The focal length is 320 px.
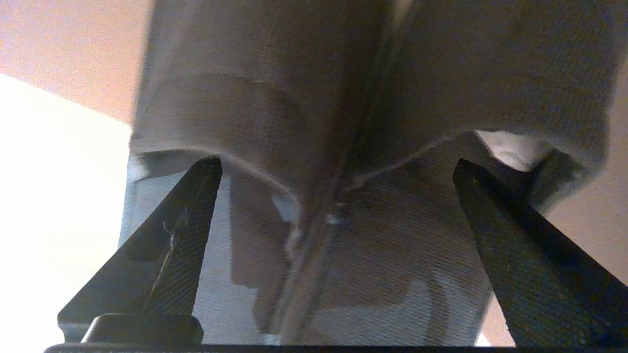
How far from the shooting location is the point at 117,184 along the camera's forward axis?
14.3cm
